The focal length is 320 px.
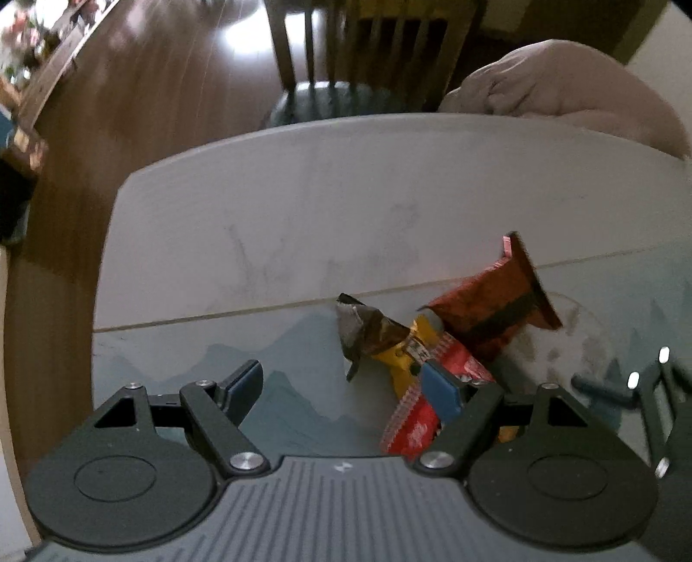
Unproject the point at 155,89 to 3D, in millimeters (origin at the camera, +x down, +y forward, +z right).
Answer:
(-1083, 1272, -998)

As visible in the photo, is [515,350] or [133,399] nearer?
[133,399]

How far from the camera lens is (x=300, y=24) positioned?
51.39 inches

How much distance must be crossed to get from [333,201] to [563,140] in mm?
294

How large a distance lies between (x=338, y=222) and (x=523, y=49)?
52.8cm

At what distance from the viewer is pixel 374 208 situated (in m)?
0.270

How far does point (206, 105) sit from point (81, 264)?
90.7cm

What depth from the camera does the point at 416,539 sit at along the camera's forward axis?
39 millimetres

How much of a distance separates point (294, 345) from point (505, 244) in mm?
178

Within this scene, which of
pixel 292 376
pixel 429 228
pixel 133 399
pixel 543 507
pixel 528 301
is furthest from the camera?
pixel 429 228

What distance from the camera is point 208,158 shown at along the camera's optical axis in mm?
284

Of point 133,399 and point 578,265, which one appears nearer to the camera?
point 133,399

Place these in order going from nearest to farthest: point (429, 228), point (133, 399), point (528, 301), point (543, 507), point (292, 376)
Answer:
point (543, 507) < point (133, 399) < point (528, 301) < point (292, 376) < point (429, 228)

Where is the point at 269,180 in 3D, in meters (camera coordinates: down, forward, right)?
(-0.101, 0.277, -0.066)

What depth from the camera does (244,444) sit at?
6.7 cm

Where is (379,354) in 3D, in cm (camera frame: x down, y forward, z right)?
(4.4, 22.5, 2.6)

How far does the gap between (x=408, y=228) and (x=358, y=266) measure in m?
0.055

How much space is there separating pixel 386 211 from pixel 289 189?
3.41 inches

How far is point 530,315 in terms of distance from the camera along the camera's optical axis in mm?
197

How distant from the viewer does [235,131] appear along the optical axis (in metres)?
1.177

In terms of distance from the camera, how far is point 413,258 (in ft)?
0.857

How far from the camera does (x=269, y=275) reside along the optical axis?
25.8 cm

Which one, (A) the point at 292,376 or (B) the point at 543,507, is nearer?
(B) the point at 543,507
